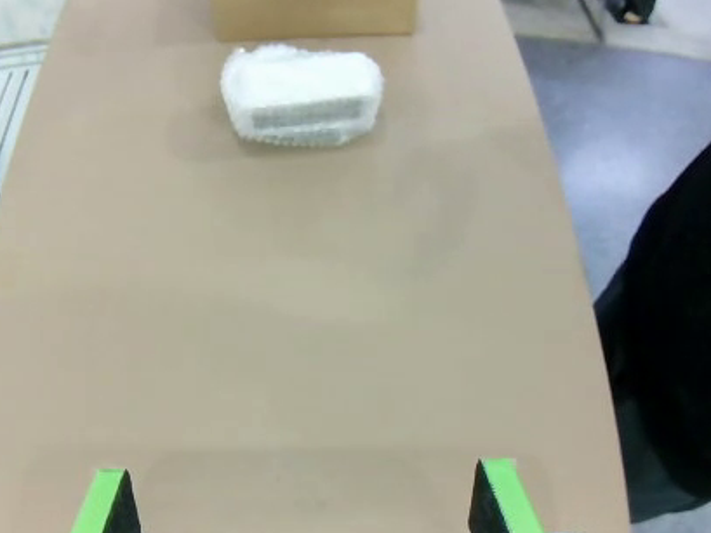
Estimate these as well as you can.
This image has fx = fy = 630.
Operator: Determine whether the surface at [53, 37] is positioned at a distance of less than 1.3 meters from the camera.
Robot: yes
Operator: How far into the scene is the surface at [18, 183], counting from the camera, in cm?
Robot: 61.5 centimeters
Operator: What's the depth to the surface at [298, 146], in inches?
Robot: 25.7 inches
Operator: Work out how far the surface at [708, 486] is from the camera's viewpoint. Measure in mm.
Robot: 632 millimeters
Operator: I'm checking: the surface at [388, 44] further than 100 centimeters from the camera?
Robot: no
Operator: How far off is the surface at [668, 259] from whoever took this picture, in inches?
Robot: 25.5 inches
